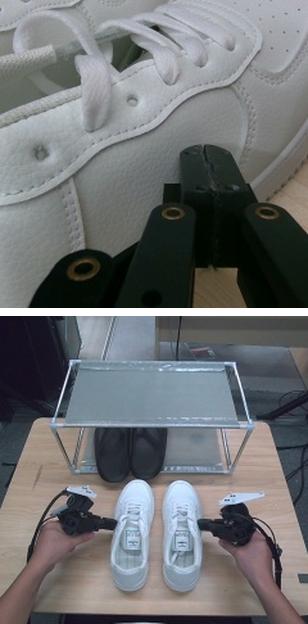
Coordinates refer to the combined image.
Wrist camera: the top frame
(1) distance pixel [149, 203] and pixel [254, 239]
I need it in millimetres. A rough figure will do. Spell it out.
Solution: Forty-one millimetres
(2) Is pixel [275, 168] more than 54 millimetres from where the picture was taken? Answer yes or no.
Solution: Yes
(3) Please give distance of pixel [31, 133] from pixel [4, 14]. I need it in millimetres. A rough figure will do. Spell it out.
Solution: One hundred six millimetres
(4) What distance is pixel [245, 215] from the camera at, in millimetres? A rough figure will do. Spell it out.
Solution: Sixty-nine millimetres
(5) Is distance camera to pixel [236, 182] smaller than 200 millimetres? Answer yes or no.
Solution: Yes
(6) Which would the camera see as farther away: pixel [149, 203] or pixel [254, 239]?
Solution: Pixel [149, 203]
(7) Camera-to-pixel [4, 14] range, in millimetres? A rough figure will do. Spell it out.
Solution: One hundred fifty-three millimetres
